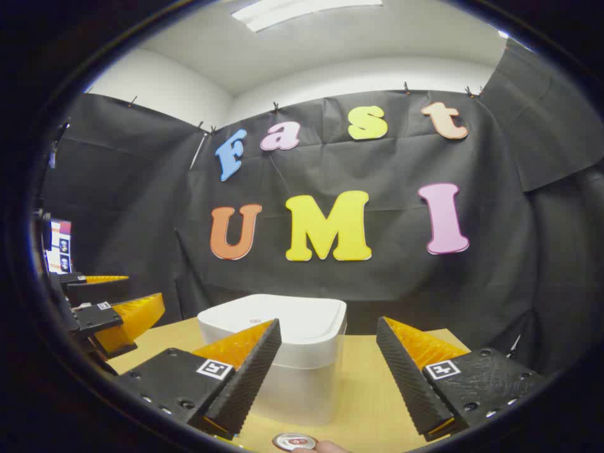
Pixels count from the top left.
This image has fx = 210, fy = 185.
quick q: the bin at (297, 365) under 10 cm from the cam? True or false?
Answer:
False
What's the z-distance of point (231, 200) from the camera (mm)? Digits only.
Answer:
999
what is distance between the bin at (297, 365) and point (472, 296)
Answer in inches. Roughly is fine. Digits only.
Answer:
28
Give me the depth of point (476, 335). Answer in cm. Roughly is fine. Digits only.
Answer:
43
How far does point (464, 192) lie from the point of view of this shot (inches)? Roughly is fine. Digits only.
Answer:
22
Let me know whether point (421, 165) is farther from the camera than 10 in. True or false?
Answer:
True
